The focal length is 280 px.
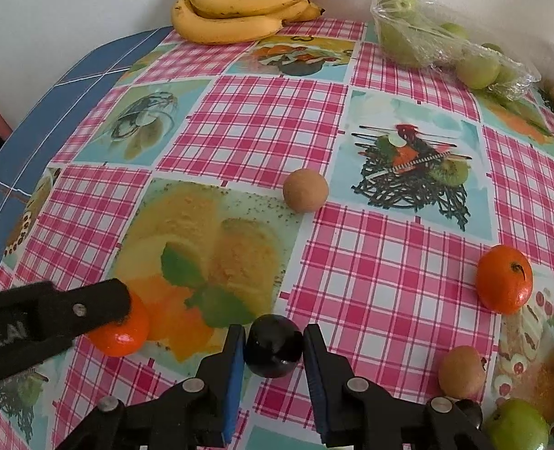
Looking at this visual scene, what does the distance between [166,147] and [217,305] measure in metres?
0.140

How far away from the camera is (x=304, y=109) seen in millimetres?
213

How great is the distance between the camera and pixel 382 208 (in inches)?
6.43

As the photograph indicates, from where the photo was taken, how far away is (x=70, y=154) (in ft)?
0.784

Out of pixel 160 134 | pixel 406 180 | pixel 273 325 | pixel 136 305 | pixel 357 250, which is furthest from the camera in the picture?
pixel 160 134

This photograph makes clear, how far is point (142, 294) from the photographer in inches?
6.03

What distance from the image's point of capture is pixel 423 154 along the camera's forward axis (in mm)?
182

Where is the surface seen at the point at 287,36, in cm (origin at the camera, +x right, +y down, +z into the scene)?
(1.4, -24.2, 29.9)

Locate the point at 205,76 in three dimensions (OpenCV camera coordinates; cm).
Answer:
(-7.3, -15.7, 25.8)

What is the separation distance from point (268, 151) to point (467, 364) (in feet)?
0.586

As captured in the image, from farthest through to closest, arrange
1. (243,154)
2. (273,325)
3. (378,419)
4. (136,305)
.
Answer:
(243,154), (136,305), (273,325), (378,419)

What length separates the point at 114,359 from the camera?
0.134 meters

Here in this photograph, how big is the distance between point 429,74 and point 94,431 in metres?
0.355

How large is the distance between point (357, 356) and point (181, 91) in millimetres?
274

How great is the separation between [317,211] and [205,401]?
0.124 m

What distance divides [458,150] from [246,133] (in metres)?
0.166

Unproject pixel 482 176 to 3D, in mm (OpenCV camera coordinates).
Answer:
(155, -42, 168)

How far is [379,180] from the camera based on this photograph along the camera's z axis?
0.571 ft

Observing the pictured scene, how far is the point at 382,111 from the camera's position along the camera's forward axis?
0.206 meters

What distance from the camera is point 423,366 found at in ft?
0.383

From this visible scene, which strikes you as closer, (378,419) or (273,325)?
(378,419)

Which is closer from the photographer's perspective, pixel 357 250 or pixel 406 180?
pixel 357 250

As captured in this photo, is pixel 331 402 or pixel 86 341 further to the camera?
pixel 86 341
